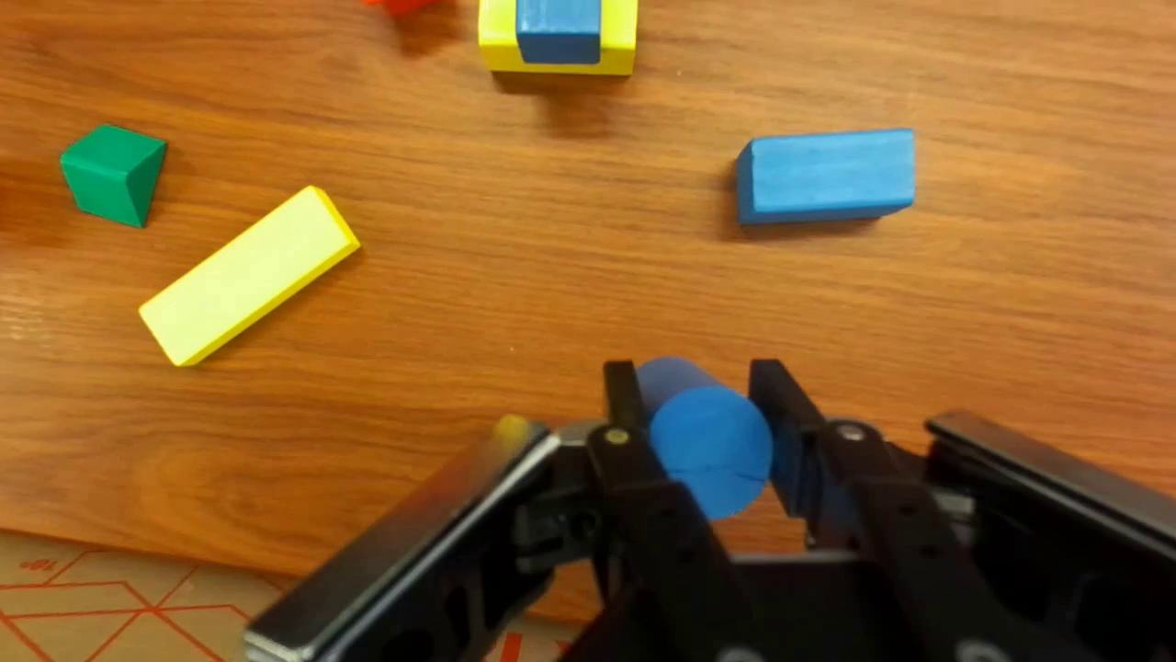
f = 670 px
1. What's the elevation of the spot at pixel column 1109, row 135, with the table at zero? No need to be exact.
About 0 centimetres
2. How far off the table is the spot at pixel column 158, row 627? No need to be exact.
About 3 centimetres
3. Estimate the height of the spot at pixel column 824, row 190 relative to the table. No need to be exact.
About 3 centimetres
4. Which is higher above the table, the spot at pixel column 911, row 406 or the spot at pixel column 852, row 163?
The spot at pixel column 852, row 163
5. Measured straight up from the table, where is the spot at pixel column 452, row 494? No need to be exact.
About 19 centimetres
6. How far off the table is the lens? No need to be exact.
About 30 centimetres
